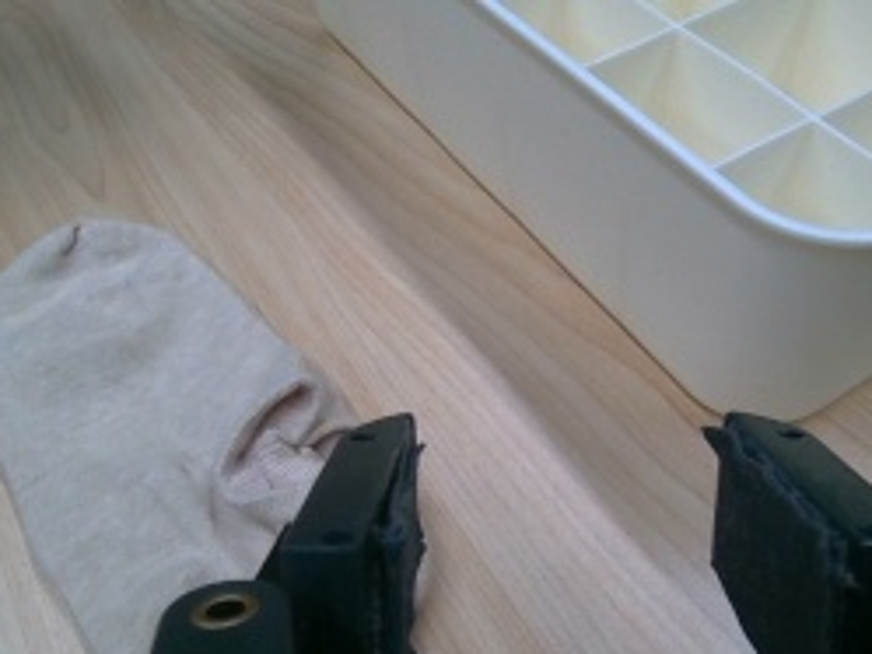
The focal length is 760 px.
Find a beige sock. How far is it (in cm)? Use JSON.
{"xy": [162, 414], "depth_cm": 21.5}
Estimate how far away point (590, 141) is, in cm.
18.2
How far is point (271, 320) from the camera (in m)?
0.239
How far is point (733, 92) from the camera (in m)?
0.224
